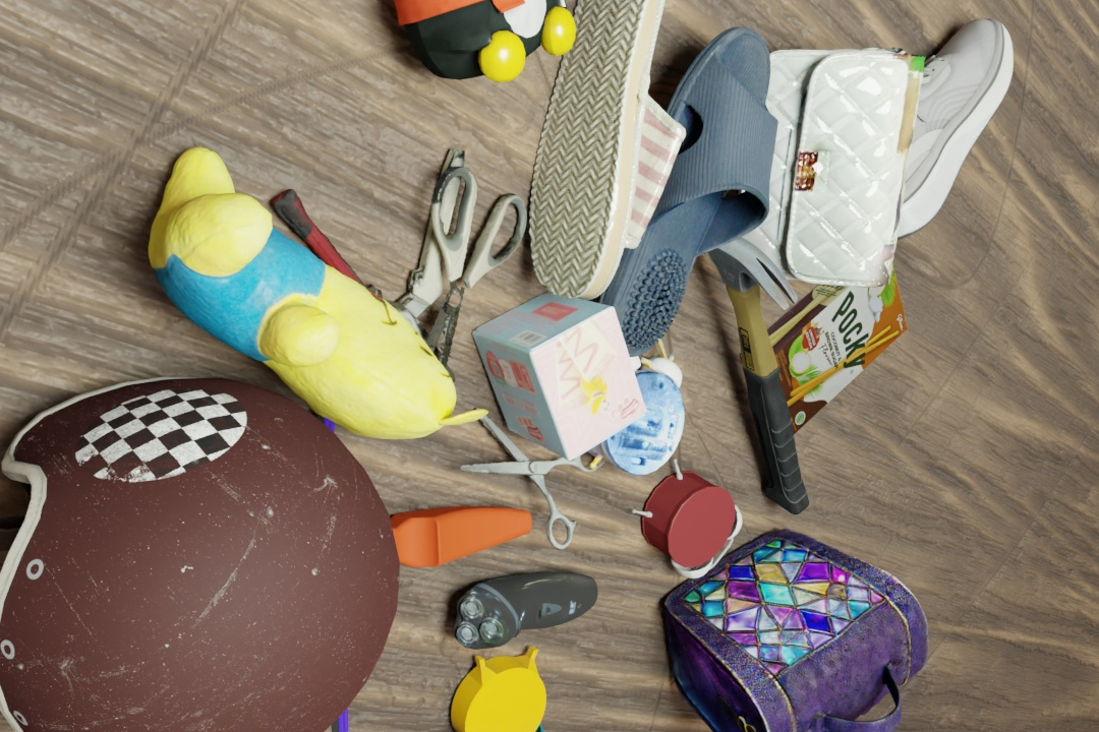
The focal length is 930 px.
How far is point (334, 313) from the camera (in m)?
0.521
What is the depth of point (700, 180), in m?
0.671
